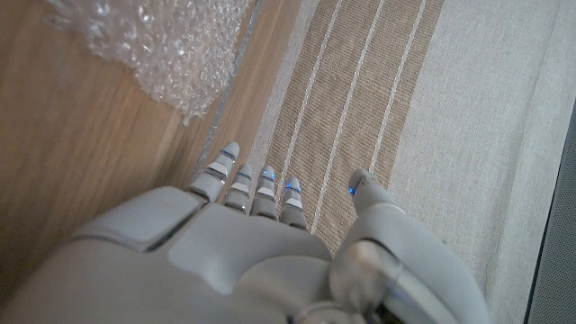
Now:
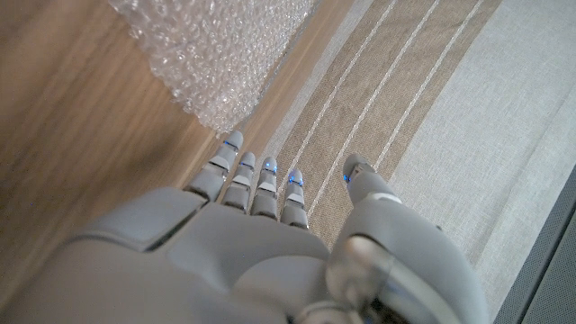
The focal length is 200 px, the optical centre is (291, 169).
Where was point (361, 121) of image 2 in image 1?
[354, 90]
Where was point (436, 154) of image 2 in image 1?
[440, 106]
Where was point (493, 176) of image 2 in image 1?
[504, 115]
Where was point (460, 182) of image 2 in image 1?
[472, 129]
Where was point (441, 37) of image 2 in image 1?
out of view
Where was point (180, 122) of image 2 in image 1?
[97, 84]
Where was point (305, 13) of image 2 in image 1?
out of view
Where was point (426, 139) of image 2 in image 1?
[427, 92]
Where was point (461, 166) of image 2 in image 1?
[469, 113]
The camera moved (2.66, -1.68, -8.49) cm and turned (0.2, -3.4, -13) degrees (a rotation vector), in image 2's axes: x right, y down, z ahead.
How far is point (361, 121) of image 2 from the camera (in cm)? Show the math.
In image 1: (354, 90)
Lens distortion: small, but non-square pixels can throw off triangulation
Depth: about 60.4 cm
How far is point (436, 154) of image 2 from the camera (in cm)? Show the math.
In image 1: (440, 106)
Lens distortion: small
Corrected for the turn = (440, 106) rotated by (-0.2, 3.4, 13) degrees = (470, 142)
Parallax in x = 470 - 436 = 34 px
Pixels from centre = 470 - 291 = 179 px
Depth = (focal length * move right - pixels from centre * move ahead) / parallax = (200 * 2.66 - 179 * (-8.49)) / 34 = (532 - (-1519.71)) / 34 = 2051.71 / 34 = 60.3 cm
